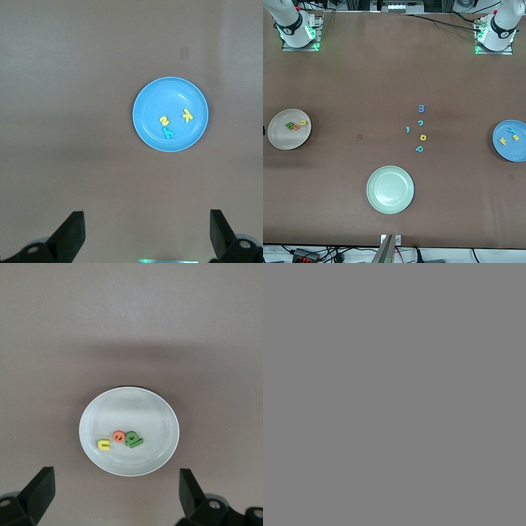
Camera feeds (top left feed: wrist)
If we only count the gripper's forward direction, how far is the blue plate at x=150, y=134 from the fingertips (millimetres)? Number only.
423

